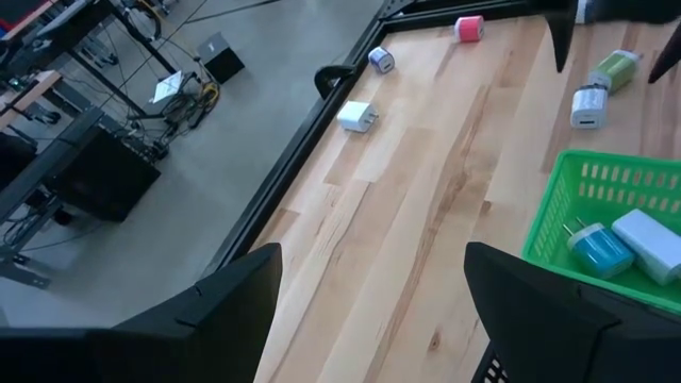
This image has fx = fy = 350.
Operator: How wide should I open the fingers to get around the white block at column 358, row 115? Measure in metres.
Robot: About 0.050 metres
